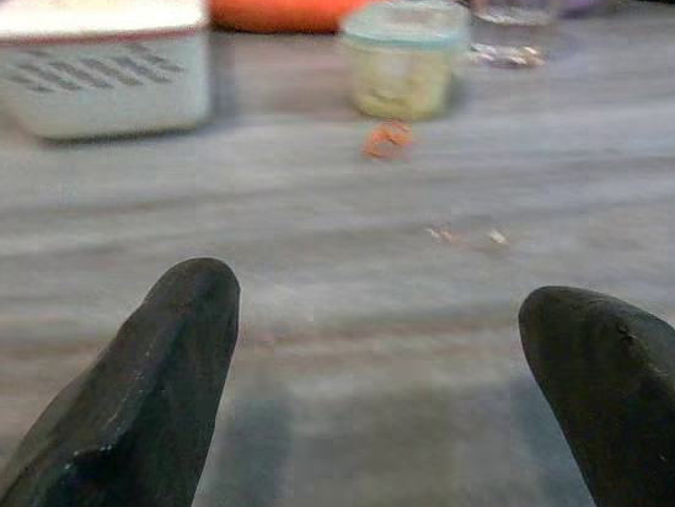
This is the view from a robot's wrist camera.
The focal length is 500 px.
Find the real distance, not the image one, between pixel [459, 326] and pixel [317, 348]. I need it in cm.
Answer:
4.0 cm.
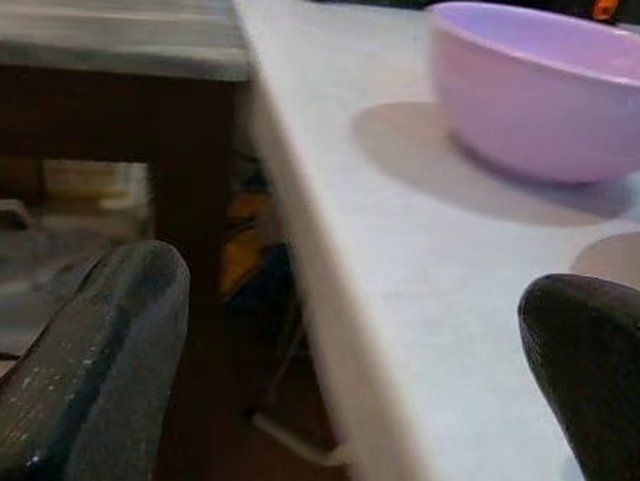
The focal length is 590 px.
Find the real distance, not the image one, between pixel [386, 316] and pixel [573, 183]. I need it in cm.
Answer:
13.8 cm.
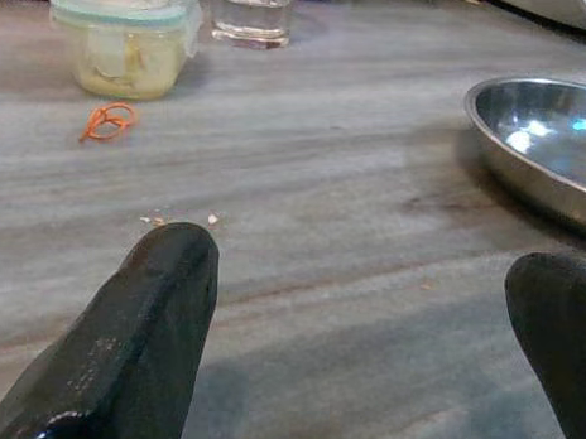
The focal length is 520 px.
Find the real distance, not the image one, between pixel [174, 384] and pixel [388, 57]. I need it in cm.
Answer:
35.8 cm.
